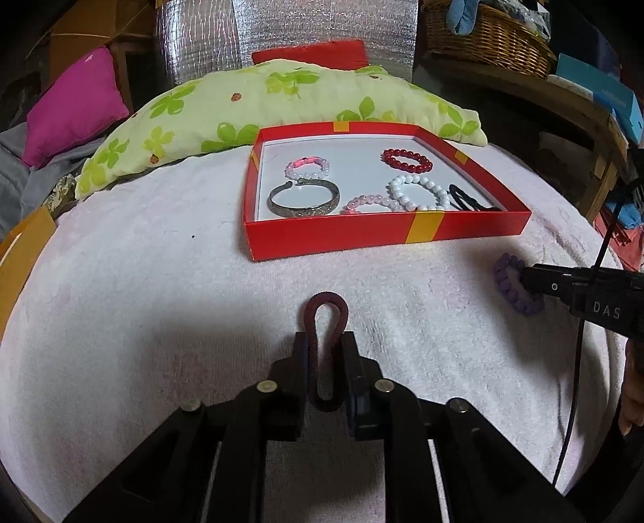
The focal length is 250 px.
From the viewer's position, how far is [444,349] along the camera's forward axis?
12.3 cm

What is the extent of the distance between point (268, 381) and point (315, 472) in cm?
5.4

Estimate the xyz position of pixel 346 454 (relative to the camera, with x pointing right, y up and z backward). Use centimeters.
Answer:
(1.1, -8.1, -9.1)

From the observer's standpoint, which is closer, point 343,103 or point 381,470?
point 381,470

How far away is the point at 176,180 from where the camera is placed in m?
0.28

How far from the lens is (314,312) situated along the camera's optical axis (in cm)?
13.8

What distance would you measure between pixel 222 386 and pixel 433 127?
526mm

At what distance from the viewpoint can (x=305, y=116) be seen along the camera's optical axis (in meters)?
0.34

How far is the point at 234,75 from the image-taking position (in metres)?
0.34

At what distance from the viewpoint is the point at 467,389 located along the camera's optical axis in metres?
0.11

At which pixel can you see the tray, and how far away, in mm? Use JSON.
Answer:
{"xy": [362, 237], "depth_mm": 168}

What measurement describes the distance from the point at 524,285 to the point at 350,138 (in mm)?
311

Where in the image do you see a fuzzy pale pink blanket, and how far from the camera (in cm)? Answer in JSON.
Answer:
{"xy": [160, 305], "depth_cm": 14.3}

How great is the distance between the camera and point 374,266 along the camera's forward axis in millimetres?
165

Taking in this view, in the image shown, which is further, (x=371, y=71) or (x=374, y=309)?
(x=371, y=71)

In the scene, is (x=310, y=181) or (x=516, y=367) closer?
(x=516, y=367)

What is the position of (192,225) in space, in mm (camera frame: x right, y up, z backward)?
(-120, 47, -203)

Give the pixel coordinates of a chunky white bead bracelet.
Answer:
(418,192)

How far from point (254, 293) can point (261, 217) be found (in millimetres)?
75

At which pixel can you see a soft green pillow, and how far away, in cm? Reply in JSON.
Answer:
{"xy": [250, 105], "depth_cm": 32.0}

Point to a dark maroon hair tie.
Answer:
(325, 345)

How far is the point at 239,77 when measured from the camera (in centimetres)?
33.1

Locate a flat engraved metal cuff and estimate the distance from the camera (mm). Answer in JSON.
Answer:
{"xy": [304, 198], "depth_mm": 214}
